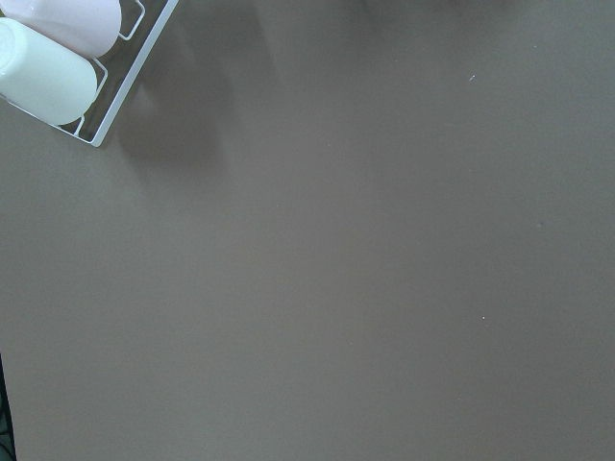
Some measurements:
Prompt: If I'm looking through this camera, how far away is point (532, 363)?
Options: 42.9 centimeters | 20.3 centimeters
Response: 42.9 centimeters

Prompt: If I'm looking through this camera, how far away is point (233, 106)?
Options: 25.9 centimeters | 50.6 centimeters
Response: 50.6 centimeters

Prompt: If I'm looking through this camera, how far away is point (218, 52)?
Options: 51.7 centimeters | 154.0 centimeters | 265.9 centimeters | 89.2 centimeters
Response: 51.7 centimeters

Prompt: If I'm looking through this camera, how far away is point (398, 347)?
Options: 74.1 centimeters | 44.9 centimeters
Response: 44.9 centimeters

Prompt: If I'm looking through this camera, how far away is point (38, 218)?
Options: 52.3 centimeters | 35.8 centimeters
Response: 52.3 centimeters

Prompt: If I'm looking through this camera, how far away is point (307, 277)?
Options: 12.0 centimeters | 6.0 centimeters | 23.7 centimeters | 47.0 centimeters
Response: 47.0 centimeters

